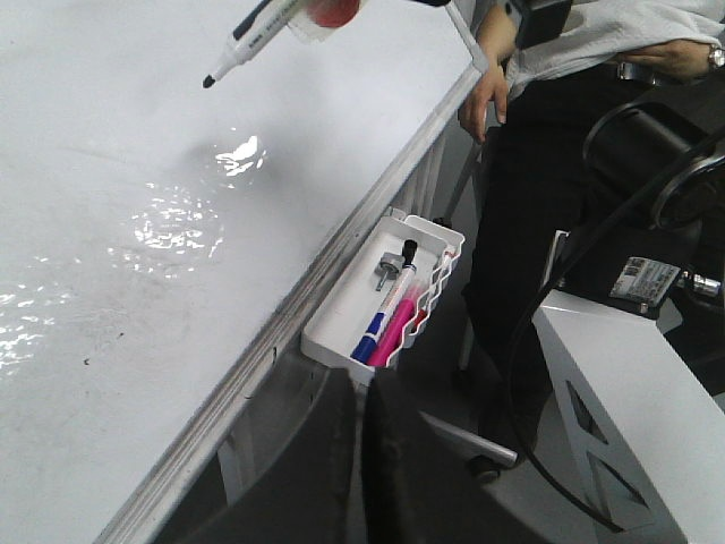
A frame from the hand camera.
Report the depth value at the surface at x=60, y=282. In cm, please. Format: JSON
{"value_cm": 24.4}

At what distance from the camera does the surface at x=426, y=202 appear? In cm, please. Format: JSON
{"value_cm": 77.2}

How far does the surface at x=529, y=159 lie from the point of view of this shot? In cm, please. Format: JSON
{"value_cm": 101.4}

